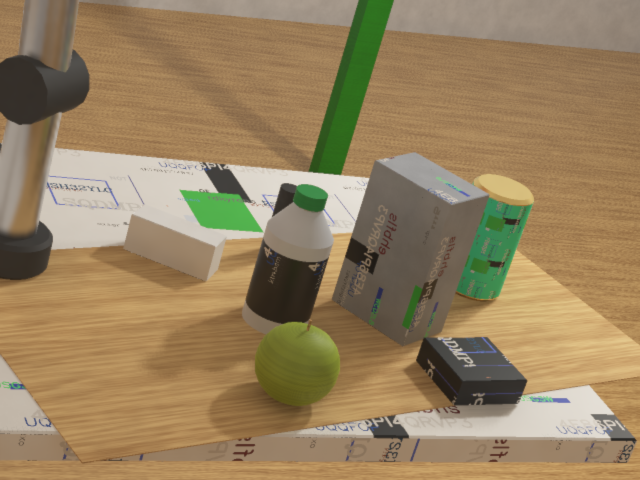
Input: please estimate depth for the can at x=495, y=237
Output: 1.6 metres
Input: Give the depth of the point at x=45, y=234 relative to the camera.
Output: 1.4 metres
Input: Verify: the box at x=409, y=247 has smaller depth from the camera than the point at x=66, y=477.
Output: yes
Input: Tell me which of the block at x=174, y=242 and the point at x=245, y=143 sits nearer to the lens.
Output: the block at x=174, y=242
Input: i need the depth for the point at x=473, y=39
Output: 4.8 metres
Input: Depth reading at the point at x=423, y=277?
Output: 1.4 metres
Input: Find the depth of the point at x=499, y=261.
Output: 1.6 metres
